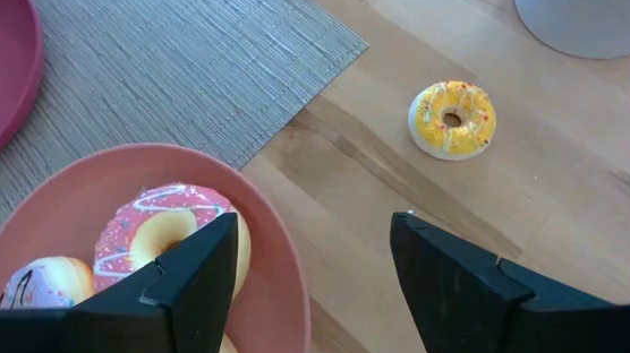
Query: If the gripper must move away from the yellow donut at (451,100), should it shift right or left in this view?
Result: left
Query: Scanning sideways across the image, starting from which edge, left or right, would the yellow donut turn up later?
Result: left
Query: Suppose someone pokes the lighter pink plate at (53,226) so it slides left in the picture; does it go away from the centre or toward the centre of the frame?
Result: away from the centre
